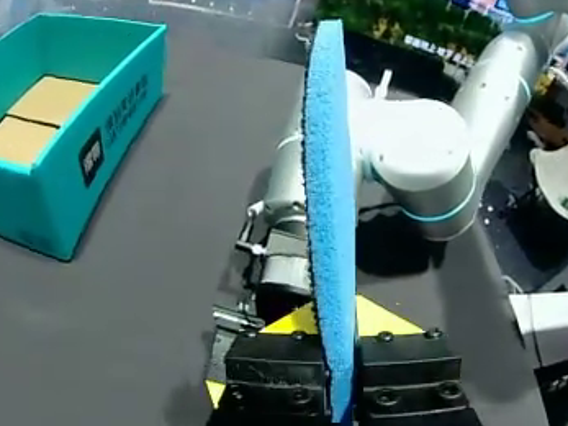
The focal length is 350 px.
the point at (243, 213)/the point at (256, 154) closer to camera: the point at (243, 213)
the point at (395, 230)/the point at (113, 86) closer to camera: the point at (113, 86)
the point at (488, 130)/the point at (406, 397) closer to camera: the point at (406, 397)
distance from camera to the point at (174, 272): 15 in
the point at (256, 154) / the point at (395, 230) distance: 10 in
